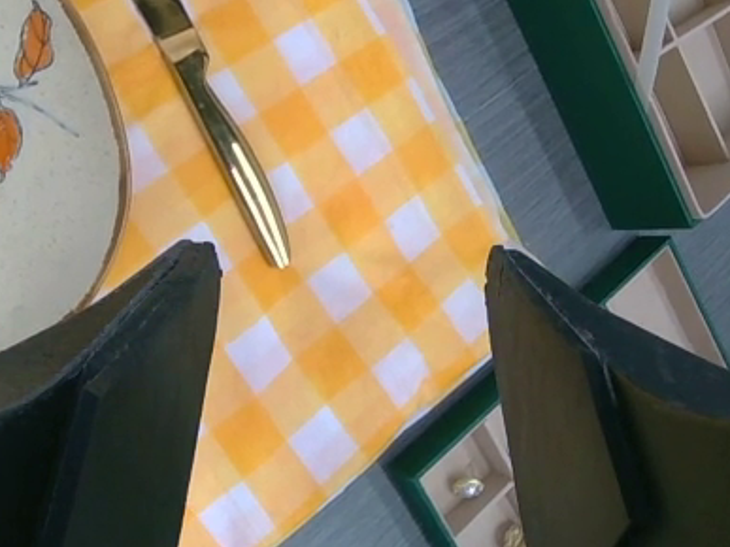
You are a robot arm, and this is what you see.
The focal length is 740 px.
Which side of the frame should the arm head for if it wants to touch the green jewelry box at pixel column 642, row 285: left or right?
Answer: Right
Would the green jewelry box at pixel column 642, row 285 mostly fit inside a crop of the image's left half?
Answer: No
